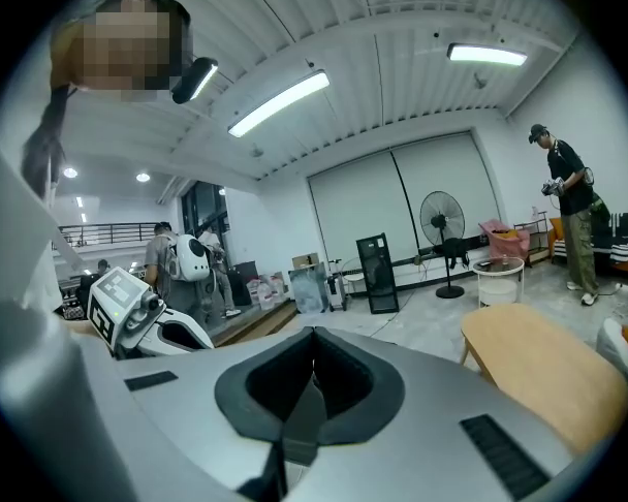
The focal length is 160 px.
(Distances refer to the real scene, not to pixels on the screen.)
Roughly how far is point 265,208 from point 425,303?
3520mm

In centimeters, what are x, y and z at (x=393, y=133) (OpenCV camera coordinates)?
(141.0, -209.9, 220.8)

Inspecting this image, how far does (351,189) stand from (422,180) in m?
1.358

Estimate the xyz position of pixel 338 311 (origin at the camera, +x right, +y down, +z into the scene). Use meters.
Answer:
(0.397, 0.990, 2.427)

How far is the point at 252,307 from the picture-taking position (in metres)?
2.711

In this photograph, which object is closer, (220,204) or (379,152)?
(379,152)

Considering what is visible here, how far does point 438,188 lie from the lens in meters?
2.249

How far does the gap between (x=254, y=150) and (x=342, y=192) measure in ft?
5.890

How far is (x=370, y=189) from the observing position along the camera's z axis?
9.013ft

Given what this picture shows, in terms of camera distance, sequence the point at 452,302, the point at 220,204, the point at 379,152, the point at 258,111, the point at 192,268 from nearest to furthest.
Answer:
the point at 192,268 → the point at 258,111 → the point at 452,302 → the point at 379,152 → the point at 220,204

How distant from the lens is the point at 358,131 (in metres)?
2.379

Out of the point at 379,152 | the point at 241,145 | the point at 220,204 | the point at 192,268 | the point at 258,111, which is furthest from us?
the point at 220,204

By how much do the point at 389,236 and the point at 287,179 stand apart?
2.379 metres

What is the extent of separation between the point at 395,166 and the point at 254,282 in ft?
11.449

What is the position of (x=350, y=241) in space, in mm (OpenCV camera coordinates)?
(724, -194, 3006)

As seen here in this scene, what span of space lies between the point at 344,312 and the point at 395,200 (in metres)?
2.169

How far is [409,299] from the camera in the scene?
211.3 centimetres

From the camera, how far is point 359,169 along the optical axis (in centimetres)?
276.7

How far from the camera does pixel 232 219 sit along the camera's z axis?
12.674ft

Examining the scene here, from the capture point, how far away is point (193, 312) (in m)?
1.150

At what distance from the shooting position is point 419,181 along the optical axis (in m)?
2.372

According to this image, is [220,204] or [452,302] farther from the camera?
[220,204]

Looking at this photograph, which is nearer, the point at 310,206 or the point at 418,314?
the point at 418,314
